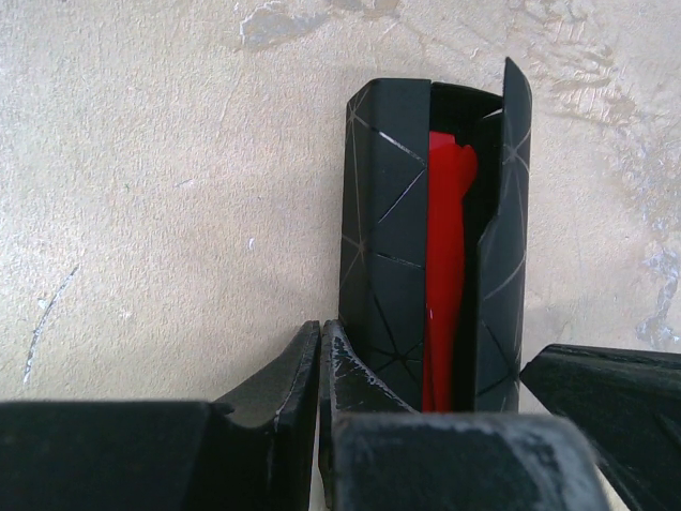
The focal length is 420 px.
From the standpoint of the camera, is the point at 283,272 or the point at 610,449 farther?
the point at 283,272

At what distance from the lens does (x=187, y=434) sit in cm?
3.1

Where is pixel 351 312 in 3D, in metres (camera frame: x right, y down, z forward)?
(0.004, 0.019, 0.142)

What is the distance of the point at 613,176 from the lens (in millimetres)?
210

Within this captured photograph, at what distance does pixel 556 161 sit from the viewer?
19.6cm

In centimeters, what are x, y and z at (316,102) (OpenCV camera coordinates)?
(-0.9, -5.6, 15.2)

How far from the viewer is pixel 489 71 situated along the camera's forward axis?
0.181 m

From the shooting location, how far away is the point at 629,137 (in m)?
0.214

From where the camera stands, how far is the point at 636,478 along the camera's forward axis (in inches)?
4.34

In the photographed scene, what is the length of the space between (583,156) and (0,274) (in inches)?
9.39

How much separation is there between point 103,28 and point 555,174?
0.190m

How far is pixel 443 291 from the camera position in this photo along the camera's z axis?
134 millimetres

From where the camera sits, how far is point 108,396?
12.9 centimetres

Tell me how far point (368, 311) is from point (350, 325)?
1.3cm

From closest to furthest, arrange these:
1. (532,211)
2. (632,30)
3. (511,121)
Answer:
1. (511,121)
2. (532,211)
3. (632,30)

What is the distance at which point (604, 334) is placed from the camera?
21.1 centimetres

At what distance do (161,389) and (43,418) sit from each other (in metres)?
0.113

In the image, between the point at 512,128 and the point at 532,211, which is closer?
the point at 512,128

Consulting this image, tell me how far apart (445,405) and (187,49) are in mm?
143

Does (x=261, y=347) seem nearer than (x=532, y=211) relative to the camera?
Yes

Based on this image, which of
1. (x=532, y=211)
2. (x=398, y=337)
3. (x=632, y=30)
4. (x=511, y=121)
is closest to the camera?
(x=511, y=121)

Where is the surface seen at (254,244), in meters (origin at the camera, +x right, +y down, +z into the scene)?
(-0.030, -0.004, 0.145)

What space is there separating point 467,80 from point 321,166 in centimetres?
7.7
